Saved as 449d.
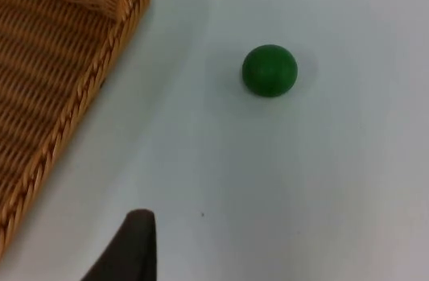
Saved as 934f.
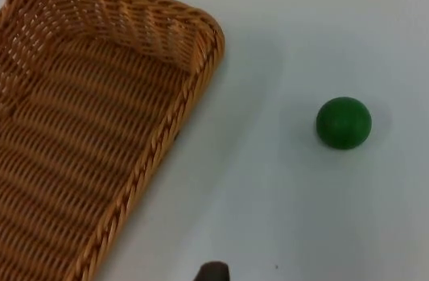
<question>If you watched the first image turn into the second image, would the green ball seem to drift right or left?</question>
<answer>Right</answer>
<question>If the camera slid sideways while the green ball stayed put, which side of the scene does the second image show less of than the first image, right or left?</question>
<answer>Right</answer>
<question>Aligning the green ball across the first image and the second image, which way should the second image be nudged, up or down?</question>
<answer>Up</answer>
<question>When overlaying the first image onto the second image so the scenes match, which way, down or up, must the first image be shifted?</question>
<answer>Down</answer>
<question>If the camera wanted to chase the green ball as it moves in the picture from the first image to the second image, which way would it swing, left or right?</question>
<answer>Right</answer>
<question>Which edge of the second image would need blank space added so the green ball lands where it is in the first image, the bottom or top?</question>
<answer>Bottom</answer>
